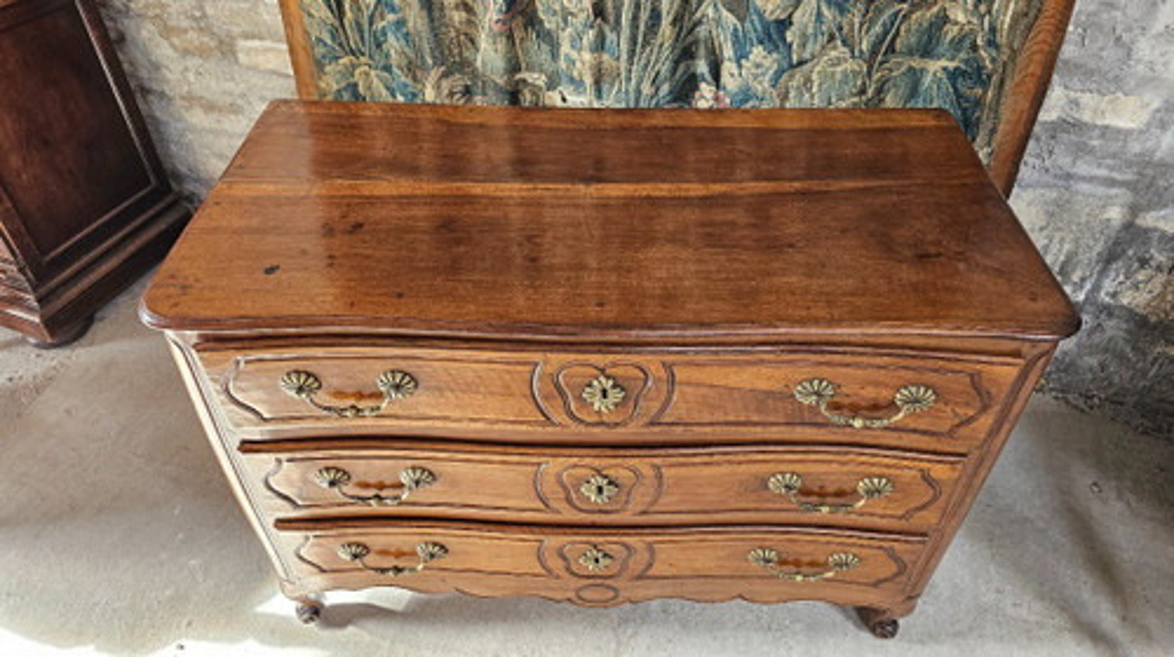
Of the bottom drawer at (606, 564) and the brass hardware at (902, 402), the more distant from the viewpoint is the bottom drawer.
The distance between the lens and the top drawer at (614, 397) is 142 centimetres.
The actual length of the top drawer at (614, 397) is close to 111 centimetres.
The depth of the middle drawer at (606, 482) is 157 centimetres.
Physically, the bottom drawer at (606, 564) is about 105 centimetres in length.
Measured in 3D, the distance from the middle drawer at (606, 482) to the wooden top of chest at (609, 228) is 39 centimetres.
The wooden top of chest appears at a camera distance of 148 centimetres.
